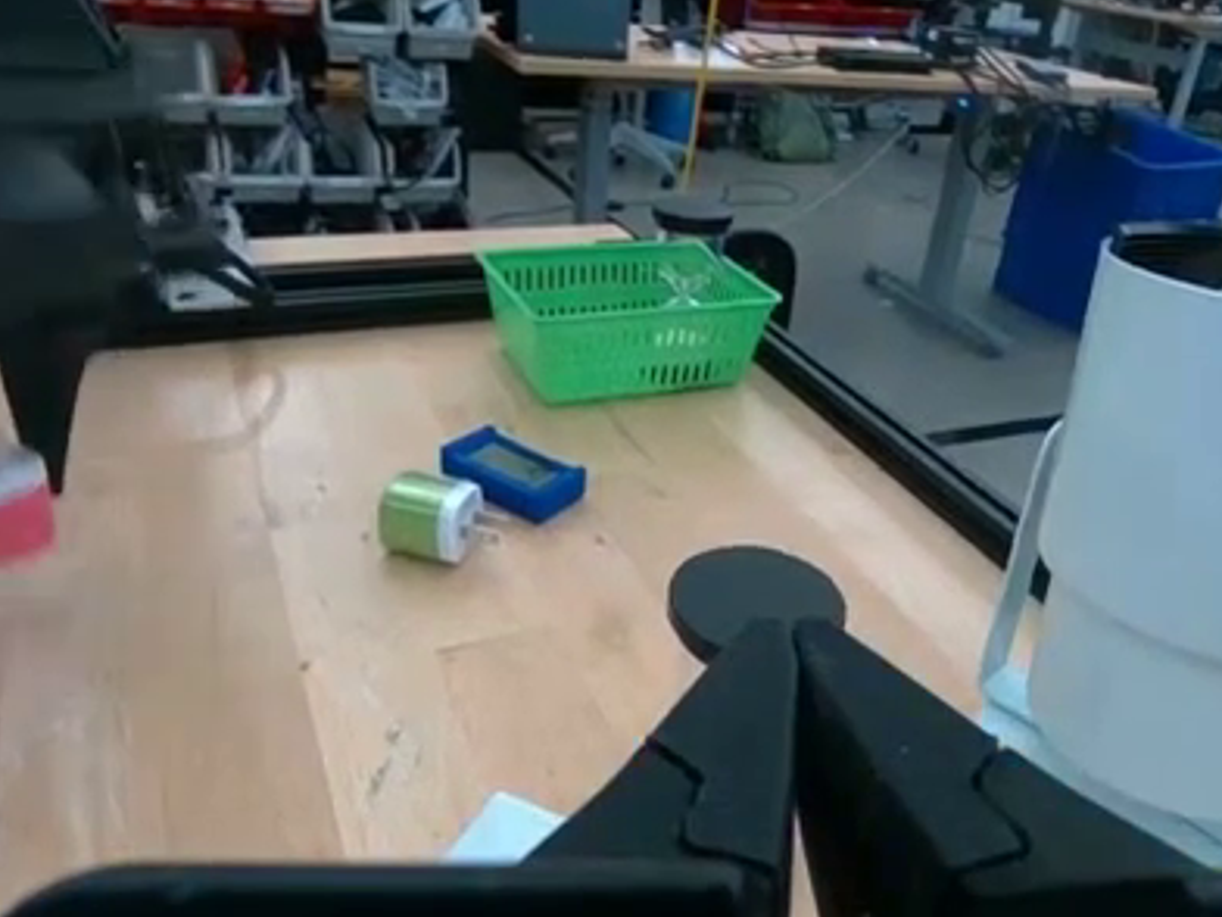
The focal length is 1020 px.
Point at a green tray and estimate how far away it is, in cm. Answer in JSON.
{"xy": [631, 319], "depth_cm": 54.8}
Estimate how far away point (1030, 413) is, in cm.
251.4
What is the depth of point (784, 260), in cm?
72.1
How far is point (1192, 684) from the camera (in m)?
0.269
